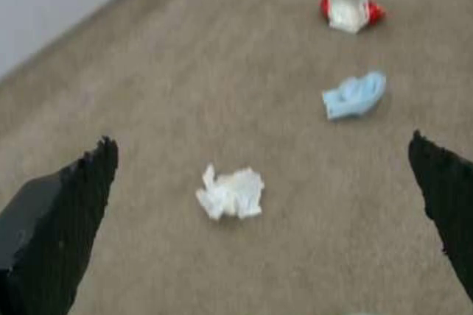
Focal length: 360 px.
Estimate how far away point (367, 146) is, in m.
0.636
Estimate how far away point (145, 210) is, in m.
0.583
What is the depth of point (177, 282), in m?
0.499
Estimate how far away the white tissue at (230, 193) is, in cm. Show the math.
Physical size: about 10.2 cm
Edge pixels: (197, 190), (260, 196)
Size in the image = sqrt((260 - 197)^2 + (196 - 190)^2) = 63 px
Distance from the camera = focal length * physical size / size in the image = 360 * 10.2 / 63 = 58.3 cm
